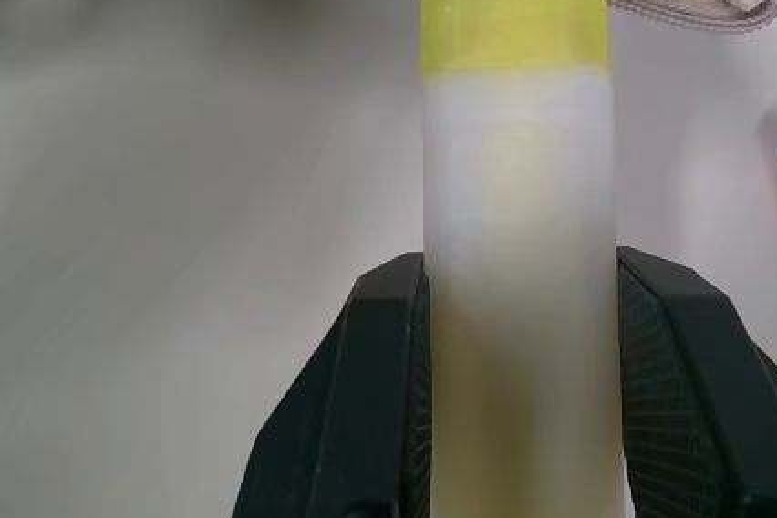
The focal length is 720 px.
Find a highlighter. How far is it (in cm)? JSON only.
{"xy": [515, 44], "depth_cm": 8.9}
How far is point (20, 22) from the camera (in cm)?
18.1
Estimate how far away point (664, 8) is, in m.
0.136
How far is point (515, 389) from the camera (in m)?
0.084
